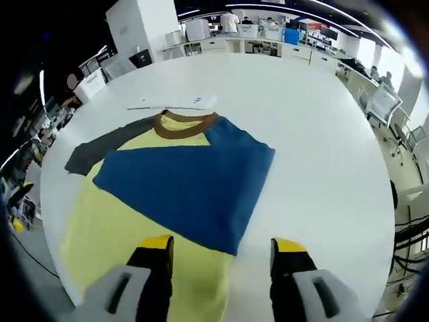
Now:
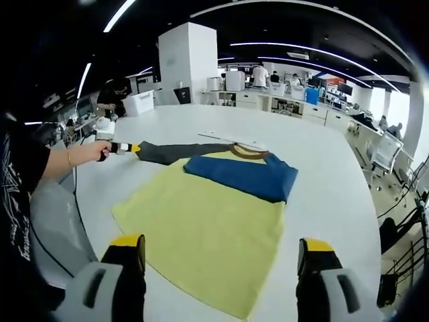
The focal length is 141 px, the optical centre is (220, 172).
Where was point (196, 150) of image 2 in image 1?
[114, 140]
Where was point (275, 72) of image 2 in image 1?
[246, 18]
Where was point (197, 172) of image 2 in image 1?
[105, 186]
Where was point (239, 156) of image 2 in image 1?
[165, 137]
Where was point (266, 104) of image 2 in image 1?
[238, 49]
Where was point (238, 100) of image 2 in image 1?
[204, 48]
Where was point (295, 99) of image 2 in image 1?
[271, 40]
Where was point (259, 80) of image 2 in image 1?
[228, 26]
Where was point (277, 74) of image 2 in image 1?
[249, 19]
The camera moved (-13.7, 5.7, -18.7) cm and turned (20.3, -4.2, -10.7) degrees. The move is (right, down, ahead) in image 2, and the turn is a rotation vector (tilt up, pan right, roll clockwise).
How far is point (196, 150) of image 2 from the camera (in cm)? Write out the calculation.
In image 1: (114, 140)
Lens distortion: too large to triangulate
Estimated depth ≈ 48.5 cm
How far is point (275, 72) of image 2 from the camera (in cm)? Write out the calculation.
In image 1: (246, 18)
Lens distortion: too large to triangulate
Estimated depth ≈ 505.4 cm
